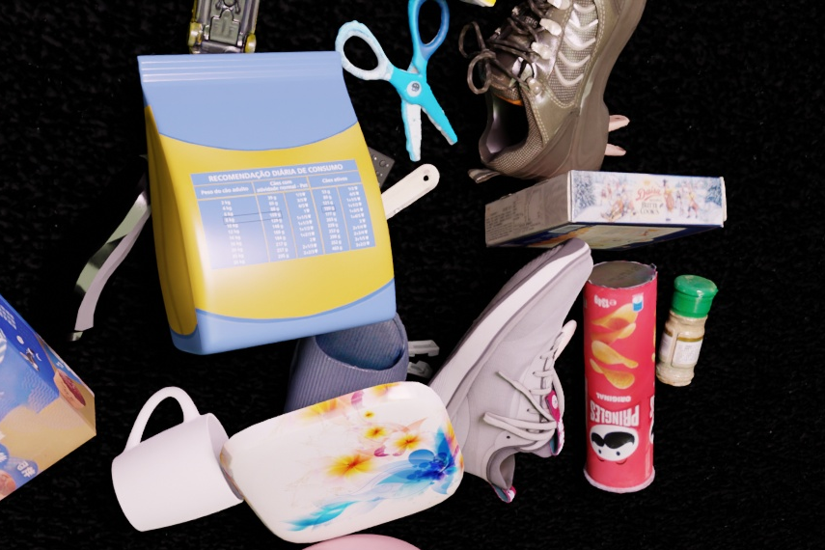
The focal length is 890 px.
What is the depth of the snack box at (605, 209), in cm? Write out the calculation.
Opposite edges: (485, 209), (726, 209)
Physical size across the line of sight ~ 20.2 cm
Size in the image = 726 - 485 = 241 px
Distance = focal length * physical size / size in the image = 890 * 20.2 / 241 = 74.6 cm
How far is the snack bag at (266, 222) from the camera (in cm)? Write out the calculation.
Opposite edges: (266, 52), (266, 344)
Physical size across the line of sight ~ 21.3 cm
Size in the image = 344 - 52 = 292 px
Distance = focal length * physical size / size in the image = 890 * 21.3 / 292 = 64.9 cm
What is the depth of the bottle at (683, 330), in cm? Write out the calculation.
Opposite edges: (698, 275), (672, 385)
Physical size across the line of sight ~ 11.4 cm
Size in the image = sqrt((698 - 672)**2 + (385 - 275)**2) = 113 px
Distance = focal length * physical size / size in the image = 890 * 11.4 / 113 = 89.8 cm
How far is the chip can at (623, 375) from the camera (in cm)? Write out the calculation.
Opposite edges: (619, 260), (619, 492)
Physical size across the line of sight ~ 23.0 cm
Size in the image = 492 - 260 = 232 px
Distance = focal length * physical size / size in the image = 890 * 23.0 / 232 = 88.2 cm
